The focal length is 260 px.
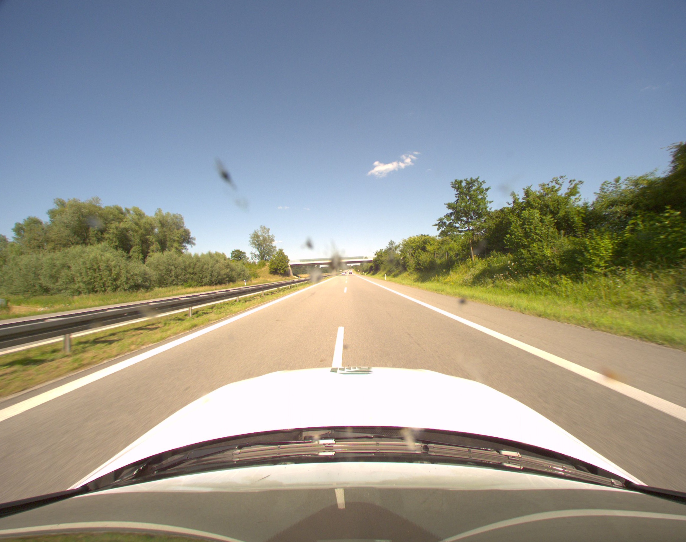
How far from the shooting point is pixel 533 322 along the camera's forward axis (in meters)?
7.12

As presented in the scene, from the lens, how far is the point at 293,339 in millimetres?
5745

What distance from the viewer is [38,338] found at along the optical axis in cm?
439

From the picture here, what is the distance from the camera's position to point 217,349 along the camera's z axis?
5112mm

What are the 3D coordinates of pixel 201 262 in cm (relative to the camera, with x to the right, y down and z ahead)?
(-3168, -151, 5538)

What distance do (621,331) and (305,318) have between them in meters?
8.11

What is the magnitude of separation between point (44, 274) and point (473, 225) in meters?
66.3

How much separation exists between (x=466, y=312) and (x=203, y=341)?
7.95 m

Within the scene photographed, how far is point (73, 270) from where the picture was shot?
3809 centimetres

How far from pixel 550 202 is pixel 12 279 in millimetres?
82639

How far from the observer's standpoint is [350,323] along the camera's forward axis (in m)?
7.48

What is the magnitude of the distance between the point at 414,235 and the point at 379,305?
40667 millimetres

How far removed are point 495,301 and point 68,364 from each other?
13.4 meters

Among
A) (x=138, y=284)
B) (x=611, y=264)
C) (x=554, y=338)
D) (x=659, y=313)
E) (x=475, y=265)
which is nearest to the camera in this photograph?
(x=554, y=338)

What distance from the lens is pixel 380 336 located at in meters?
5.92

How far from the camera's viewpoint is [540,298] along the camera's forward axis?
12.3m

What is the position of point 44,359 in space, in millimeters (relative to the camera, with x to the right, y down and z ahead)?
(-5587, 1641, 4725)

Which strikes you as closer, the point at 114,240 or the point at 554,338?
the point at 554,338

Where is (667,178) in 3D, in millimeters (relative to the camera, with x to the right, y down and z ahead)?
(12878, -3620, 10326)

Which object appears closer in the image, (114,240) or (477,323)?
(477,323)

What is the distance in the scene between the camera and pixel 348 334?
610cm

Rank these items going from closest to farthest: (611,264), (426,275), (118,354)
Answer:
1. (118,354)
2. (611,264)
3. (426,275)
